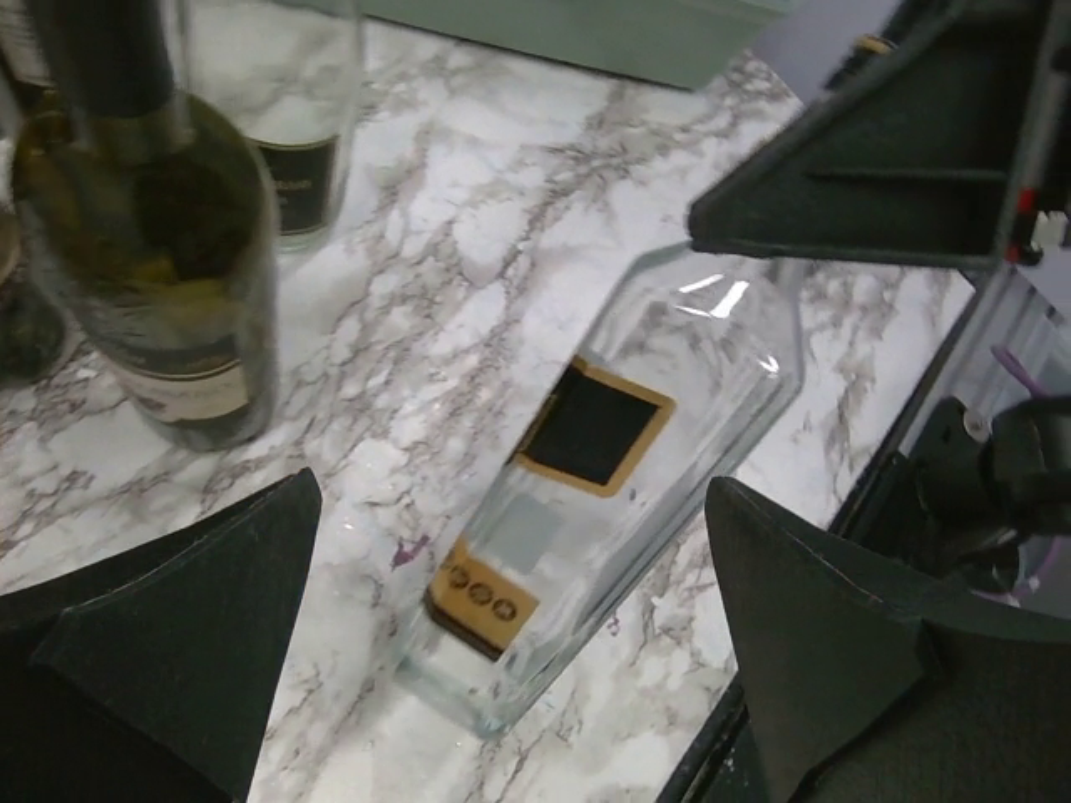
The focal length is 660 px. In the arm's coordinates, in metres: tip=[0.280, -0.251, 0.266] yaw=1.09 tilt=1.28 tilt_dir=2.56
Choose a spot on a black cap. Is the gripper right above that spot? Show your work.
Black cap: pixel (106, 49)
Where the gripper would land: (378, 603)
Error right in the picture ≈ -0.098 m
Error up in the picture ≈ 0.089 m
Picture right, in the arm's axes = (cos(yaw), sin(yaw)) = (cos(1.09), sin(1.09)) = (0.462, 0.887)
Picture up, in the arm's axes = (-sin(yaw), cos(yaw)) = (-0.887, 0.462)
Move = error right × picture right + error up × picture up = -0.098 × (0.462, 0.887) + 0.089 × (-0.887, 0.462) = (-0.124, -0.046) m
Target = tip + move = (0.280, -0.251) + (-0.124, -0.046) = (0.156, -0.297) m
Length of the move = √((-0.124)² + (-0.046)²) = 0.132 m
Lined up (within 0.02 m)? 0.132 ≥ 0.02, so no
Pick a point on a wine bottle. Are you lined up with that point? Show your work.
Wine bottle: pixel (276, 62)
Where the gripper would land: (378, 603)
Error right in the picture ≈ -0.082 m
Error up in the picture ≈ 0.207 m
Picture right, in the arm's axes = (cos(yaw), sin(yaw)) = (cos(1.09), sin(1.09)) = (0.462, 0.887)
Picture up, in the arm's axes = (-sin(yaw), cos(yaw)) = (-0.887, 0.462)
Move = error right × picture right + error up × picture up = -0.082 × (0.462, 0.887) + 0.207 × (-0.887, 0.462) = (-0.221, 0.023) m
Target = tip + move = (0.280, -0.251) + (-0.221, 0.023) = (0.059, -0.228) m
Length of the move = √((-0.221)² + 0.023²) = 0.222 m
Lined up (within 0.02 m)? 0.222 ≥ 0.02, so no
